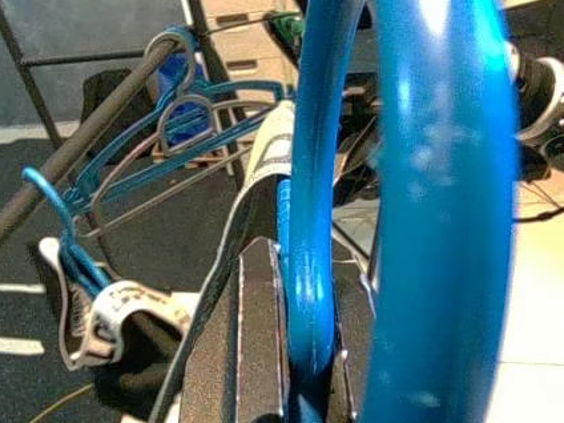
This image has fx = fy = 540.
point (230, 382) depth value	69mm
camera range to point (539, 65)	377mm
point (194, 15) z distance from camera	654mm
